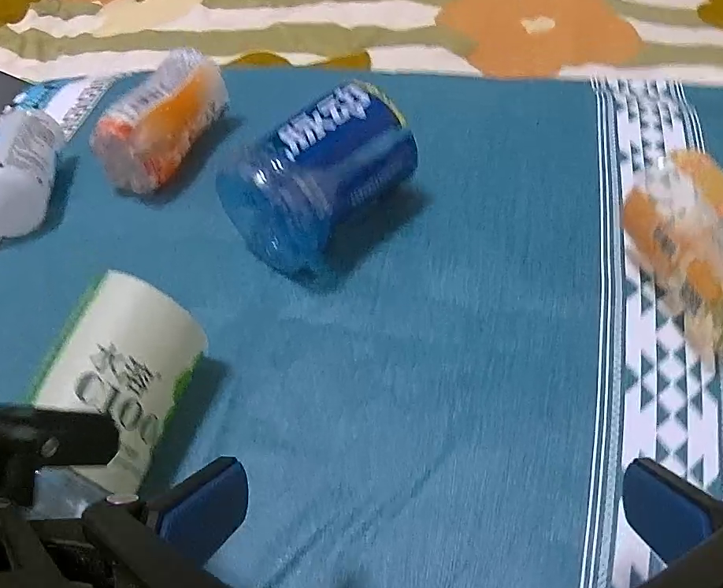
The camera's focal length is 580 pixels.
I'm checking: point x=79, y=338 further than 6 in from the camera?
Yes

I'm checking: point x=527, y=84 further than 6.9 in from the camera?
Yes

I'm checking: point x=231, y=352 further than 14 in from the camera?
No

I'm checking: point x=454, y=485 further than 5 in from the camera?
Yes

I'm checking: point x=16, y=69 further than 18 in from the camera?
Yes

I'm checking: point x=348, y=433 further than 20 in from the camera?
No

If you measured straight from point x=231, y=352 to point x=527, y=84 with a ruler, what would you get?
Close to 10.1 in.

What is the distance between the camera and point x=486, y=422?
Estimated at 9.4 in.

